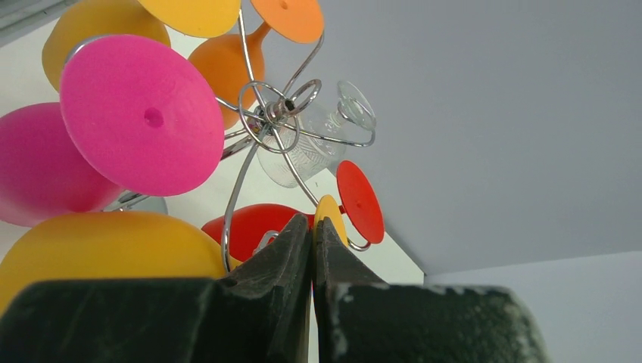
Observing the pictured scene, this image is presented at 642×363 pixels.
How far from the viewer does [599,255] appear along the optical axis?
88.2 centimetres

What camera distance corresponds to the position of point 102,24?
0.701ft

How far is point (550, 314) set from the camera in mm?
864

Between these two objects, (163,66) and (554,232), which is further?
(554,232)

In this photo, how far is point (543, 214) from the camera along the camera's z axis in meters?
0.821

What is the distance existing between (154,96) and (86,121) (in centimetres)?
3.2

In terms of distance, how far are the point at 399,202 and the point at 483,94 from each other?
378 mm

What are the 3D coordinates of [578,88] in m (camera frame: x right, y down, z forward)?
(0.450, -0.174, 0.579)

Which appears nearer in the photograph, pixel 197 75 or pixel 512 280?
pixel 197 75

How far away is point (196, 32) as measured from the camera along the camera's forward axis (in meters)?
0.183

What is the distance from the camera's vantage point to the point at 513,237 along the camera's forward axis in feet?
3.004

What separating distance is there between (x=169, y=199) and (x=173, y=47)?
0.289 meters

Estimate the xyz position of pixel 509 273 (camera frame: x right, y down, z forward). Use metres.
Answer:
(0.565, 0.269, 0.997)

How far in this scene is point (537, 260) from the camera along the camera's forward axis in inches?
37.81

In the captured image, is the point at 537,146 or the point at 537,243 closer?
the point at 537,146

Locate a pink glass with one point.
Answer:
(139, 113)

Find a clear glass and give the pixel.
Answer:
(303,147)

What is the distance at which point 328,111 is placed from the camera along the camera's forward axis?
1.037ft

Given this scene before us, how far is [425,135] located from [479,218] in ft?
1.050
